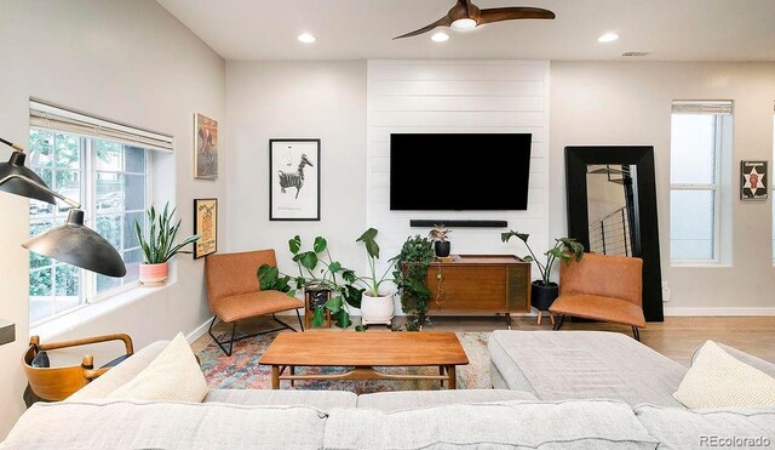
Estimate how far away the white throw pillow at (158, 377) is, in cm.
145.6
